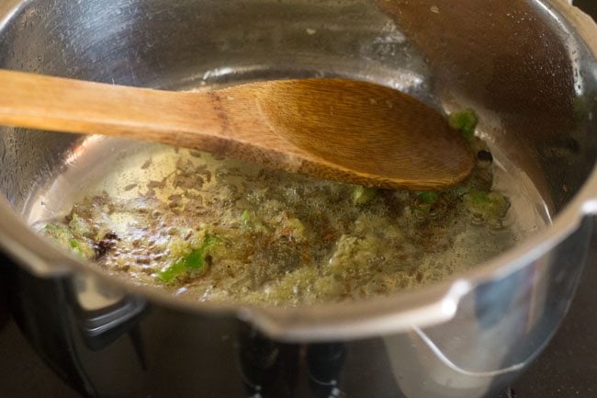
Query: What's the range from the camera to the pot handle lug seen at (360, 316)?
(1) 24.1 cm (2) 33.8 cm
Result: (2) 33.8 cm
